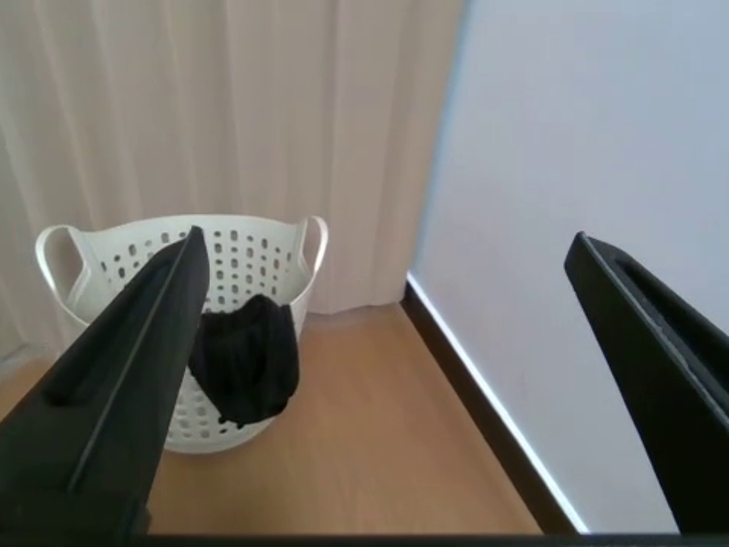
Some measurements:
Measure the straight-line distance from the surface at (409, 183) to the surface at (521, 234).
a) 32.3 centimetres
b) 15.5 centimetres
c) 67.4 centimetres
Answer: a
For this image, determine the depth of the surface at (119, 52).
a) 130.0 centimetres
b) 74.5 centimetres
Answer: b
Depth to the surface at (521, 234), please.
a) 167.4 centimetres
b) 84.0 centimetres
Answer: b
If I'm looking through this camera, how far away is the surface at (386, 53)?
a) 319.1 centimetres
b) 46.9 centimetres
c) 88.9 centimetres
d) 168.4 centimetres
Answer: c
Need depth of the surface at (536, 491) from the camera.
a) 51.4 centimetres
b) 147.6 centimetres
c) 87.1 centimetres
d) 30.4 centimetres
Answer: c
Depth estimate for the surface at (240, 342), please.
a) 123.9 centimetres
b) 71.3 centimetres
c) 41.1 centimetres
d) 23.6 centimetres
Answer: b
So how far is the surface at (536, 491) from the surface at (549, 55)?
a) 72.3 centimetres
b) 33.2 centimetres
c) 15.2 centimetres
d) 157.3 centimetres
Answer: a
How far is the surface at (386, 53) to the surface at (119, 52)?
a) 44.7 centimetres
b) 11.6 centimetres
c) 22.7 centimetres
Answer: a
